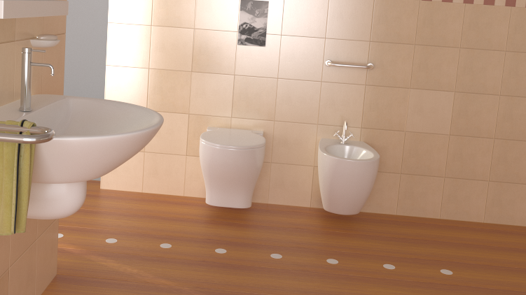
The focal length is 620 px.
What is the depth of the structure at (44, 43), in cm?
226.6
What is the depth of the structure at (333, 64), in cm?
373.5
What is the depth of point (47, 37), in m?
2.25
